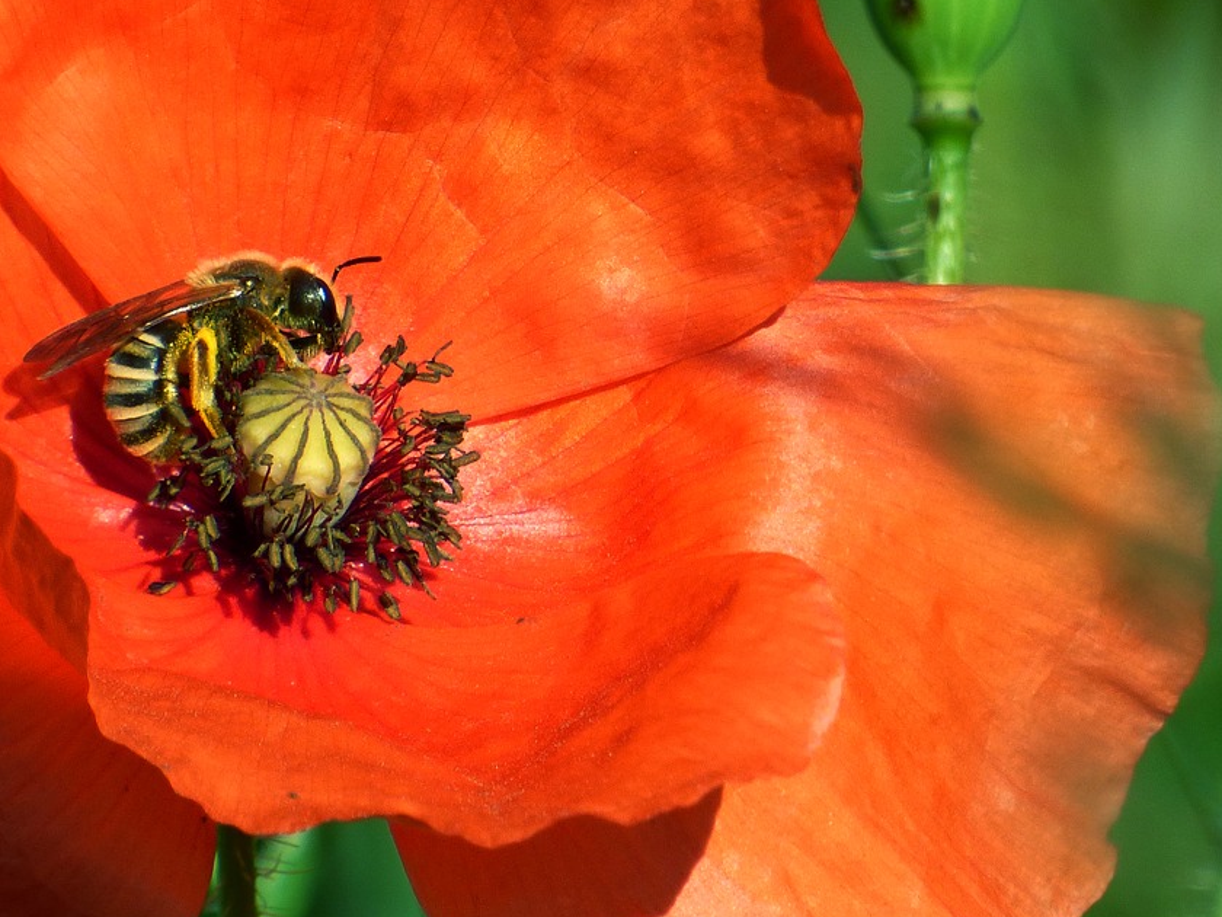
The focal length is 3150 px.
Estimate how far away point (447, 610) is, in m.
0.143
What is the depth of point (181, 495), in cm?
14.5
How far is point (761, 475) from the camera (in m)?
0.136
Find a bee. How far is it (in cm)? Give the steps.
Position in the image: (197, 345)
Endpoints: (40, 374), (378, 259)
Size in pixels = sqrt((378 - 40)^2 + (374 - 259)^2) = 357 px
Physical size: about 1.6 cm
Depth = focal length * physical size / size in pixels = 3150 * 1.6 / 357 = 14.1 cm
